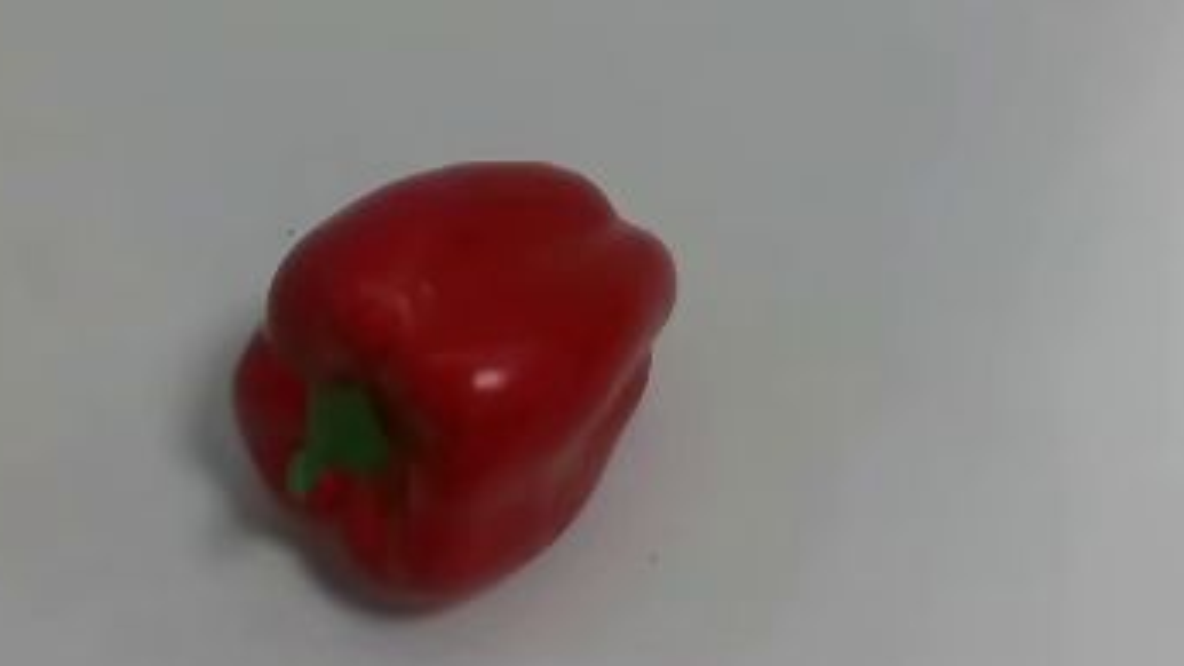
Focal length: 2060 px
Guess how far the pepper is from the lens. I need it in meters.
~0.373 m
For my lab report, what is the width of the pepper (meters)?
~0.075 m
